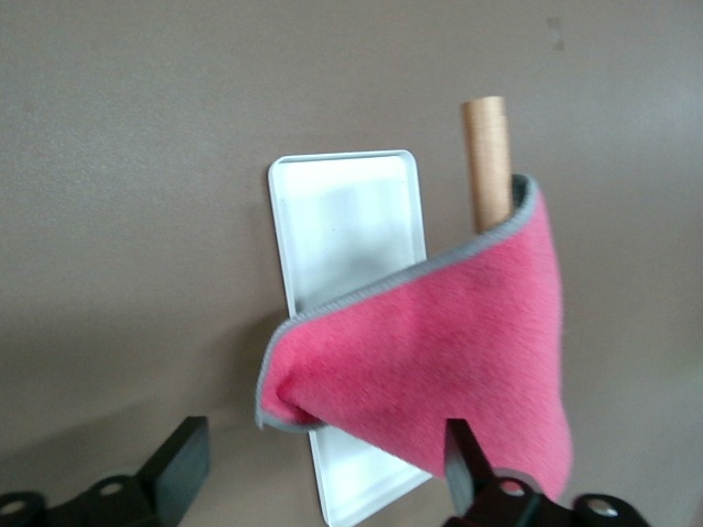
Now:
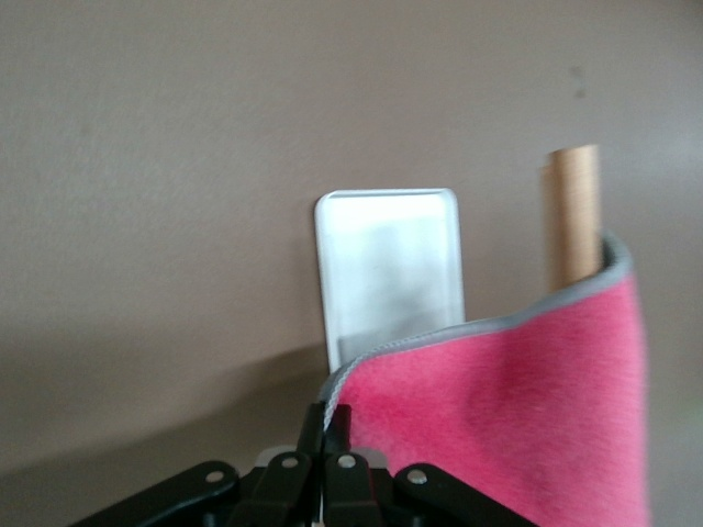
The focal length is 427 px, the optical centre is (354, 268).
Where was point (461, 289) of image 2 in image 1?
[428, 249]
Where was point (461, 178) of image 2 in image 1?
[425, 138]
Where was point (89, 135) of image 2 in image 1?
[32, 111]
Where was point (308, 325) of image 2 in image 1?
[266, 286]
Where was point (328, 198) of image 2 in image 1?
[279, 163]
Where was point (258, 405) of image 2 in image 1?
[220, 361]
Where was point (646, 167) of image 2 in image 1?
[637, 120]
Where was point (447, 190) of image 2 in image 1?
[406, 151]
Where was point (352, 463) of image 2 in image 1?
on the gripper
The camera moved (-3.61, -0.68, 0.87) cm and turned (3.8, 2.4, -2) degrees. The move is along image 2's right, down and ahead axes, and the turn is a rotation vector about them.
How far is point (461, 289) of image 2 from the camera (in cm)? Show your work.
In image 1: (428, 249)
Lens distortion: small
Corrected for the turn = (428, 249) rotated by (-3.8, -2.4, 2) degrees = (410, 280)
Shift in x = 410 - 461 = -51 px
Pixels from centre = 410 - 354 = 56 px
Depth = (focal length * move right - pixels from centre * move ahead) / shift = (427 * (-3.61) - 56 * 0.87) / (-51) = (-1541.47 - 48.72) / (-51) = -1590.19 / (-51) = 31.2 cm
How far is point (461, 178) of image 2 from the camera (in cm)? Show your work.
In image 1: (425, 138)
Lens distortion: small
Corrected for the turn = (425, 138) rotated by (-3.8, -2.4, 2) degrees = (410, 171)
Shift in x = 410 - 461 = -51 px
Pixels from centre = 410 - 354 = 56 px
Depth = (focal length * move right - pixels from centre * move ahead) / shift = (427 * (-3.61) - 56 * 0.87) / (-51) = (-1541.47 - 48.72) / (-51) = -1590.19 / (-51) = 31.2 cm
